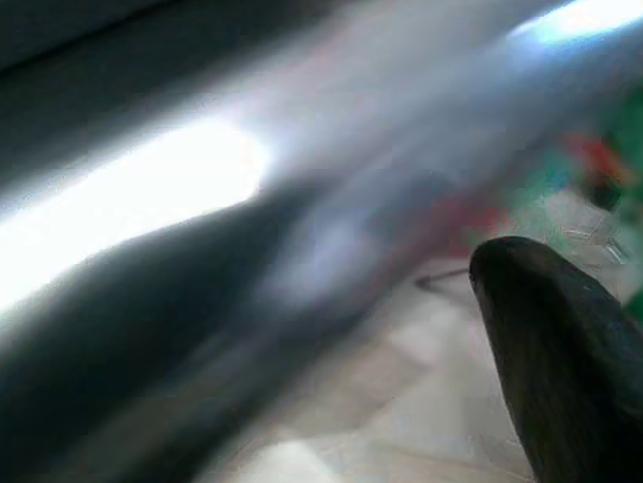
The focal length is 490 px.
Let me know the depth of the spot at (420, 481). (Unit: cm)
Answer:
78.0
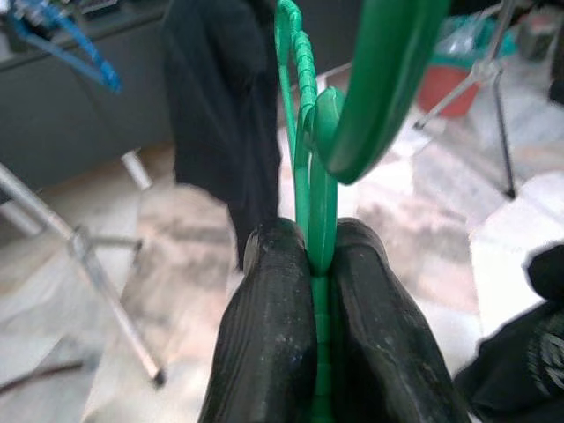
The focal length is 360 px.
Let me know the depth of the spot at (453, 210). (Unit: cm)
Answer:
101.9
